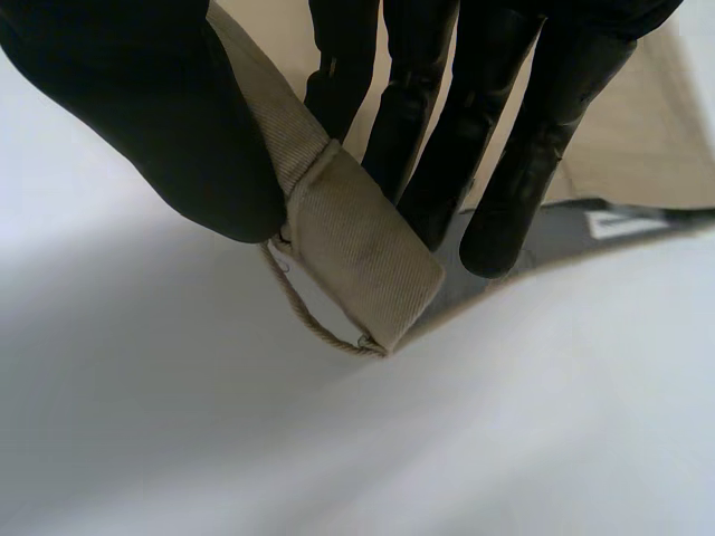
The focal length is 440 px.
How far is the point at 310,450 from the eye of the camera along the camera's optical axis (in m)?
0.245

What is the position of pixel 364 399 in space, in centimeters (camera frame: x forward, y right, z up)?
(25.4, 0.6, -7.8)

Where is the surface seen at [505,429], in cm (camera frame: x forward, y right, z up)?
(26.8, 9.3, -10.1)

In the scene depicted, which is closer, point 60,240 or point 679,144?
point 60,240

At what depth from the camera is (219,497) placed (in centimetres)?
23.2

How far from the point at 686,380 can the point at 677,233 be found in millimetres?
102

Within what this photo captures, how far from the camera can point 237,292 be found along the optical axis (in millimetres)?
245

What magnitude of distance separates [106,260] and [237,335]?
80mm

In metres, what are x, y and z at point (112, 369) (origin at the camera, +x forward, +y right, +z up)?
(0.229, -0.126, -0.055)

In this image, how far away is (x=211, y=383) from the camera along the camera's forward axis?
0.781ft

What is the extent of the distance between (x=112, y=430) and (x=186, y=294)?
0.258 feet

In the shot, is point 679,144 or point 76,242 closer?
point 76,242

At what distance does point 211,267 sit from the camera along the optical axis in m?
0.244

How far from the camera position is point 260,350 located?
24.5cm

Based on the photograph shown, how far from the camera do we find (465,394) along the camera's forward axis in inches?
10.44

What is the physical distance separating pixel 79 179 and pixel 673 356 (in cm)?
38.3

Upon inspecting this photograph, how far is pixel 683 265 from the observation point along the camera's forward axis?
0.307 m

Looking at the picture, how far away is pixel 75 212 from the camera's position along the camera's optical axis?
232mm

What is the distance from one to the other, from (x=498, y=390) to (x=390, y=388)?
69mm

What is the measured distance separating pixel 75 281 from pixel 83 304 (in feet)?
0.041

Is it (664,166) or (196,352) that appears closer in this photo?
(196,352)
